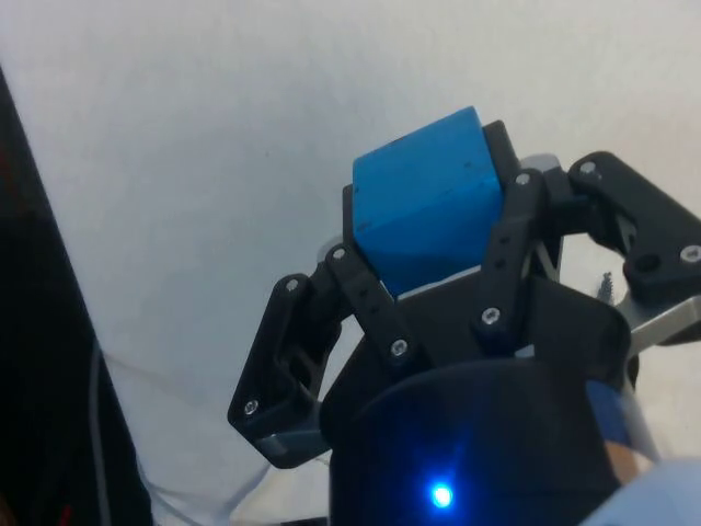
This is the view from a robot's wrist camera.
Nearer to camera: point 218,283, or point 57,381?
point 218,283
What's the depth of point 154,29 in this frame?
approximately 37.7 centimetres
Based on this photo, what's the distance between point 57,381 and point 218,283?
approximately 68.2 centimetres
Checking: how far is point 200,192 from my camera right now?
approximately 44.2 centimetres
